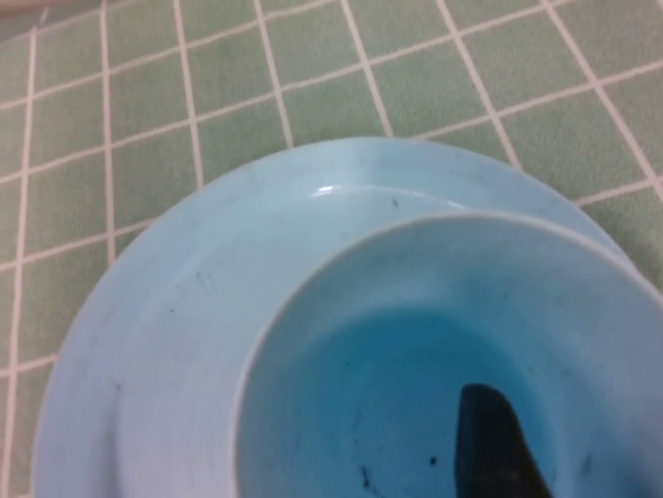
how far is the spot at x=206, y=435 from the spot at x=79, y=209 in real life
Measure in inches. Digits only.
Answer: 5.1
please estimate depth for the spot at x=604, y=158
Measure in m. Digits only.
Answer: 0.235
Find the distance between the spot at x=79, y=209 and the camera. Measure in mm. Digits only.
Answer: 282
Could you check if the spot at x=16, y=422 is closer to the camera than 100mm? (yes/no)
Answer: No
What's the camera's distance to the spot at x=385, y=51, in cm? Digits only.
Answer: 28.7
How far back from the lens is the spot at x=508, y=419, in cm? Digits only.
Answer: 9.8
